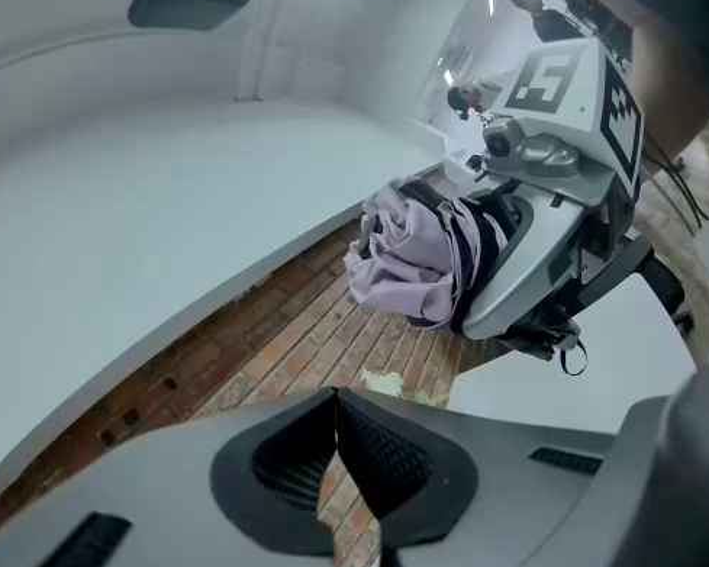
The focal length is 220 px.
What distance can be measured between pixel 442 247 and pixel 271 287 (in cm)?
58.3

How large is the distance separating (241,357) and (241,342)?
0.122ft

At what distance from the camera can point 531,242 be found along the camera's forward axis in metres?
0.100

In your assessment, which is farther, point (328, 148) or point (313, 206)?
point (328, 148)

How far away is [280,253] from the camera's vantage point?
1.842 ft

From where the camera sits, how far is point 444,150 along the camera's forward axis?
231.8 cm

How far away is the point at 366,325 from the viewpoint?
676mm

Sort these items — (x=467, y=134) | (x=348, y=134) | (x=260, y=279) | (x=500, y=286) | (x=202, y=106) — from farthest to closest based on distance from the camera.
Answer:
1. (x=467, y=134)
2. (x=348, y=134)
3. (x=202, y=106)
4. (x=260, y=279)
5. (x=500, y=286)

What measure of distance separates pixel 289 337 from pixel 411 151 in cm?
204.7

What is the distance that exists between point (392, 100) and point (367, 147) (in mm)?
1567

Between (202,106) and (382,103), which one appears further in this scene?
(382,103)

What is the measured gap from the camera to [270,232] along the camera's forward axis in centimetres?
55.3

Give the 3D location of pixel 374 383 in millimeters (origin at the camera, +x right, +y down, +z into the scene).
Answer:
(43, 200, 417)

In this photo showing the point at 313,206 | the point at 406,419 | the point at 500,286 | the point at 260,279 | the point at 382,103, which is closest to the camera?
the point at 406,419

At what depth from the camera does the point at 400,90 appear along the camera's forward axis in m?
2.111

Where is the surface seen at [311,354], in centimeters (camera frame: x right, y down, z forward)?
(-11.1, 18.6, 54.8)

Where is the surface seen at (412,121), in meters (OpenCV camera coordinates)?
(0.737, -1.954, 2.267)

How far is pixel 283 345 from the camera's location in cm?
52.9

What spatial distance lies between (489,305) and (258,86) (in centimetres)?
206.4

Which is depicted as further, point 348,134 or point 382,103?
point 382,103

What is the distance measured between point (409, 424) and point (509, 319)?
0.250 feet

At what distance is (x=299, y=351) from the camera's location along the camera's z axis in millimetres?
539

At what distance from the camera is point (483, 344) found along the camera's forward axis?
0.861 meters
